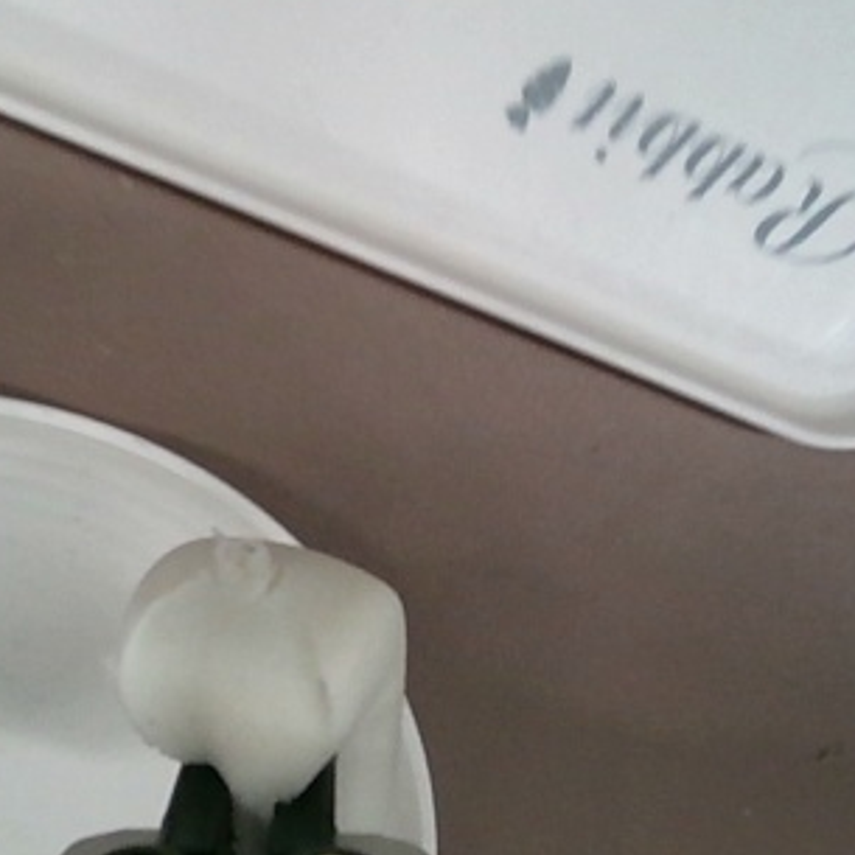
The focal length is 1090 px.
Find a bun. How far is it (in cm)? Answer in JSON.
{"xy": [259, 648], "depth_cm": 14.7}
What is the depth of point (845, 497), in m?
0.244
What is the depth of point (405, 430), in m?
0.226
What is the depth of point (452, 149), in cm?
21.5
